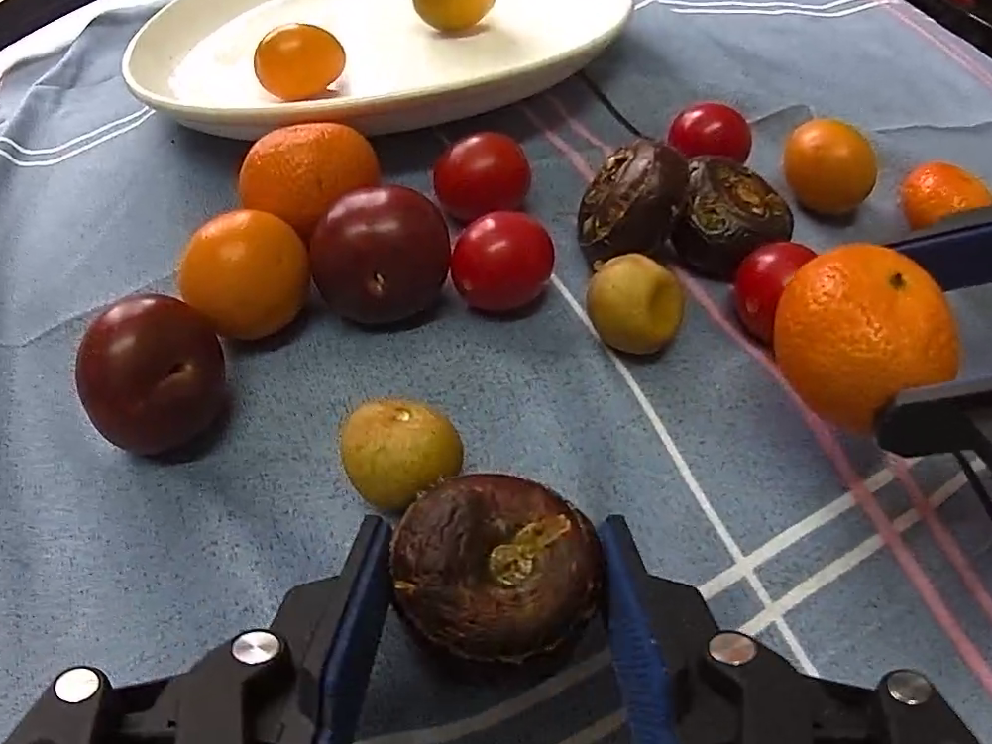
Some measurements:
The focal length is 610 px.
In a mirror-image copy of this picture, where would the orange fruit at x=866, y=328 be relative to the red tomato at x=502, y=257: left or right?
Left.
If you average the pixel positions of the red tomato at x=502, y=257 and the orange fruit at x=866, y=328, is the result to the right or left of the orange fruit at x=866, y=328?
Left.
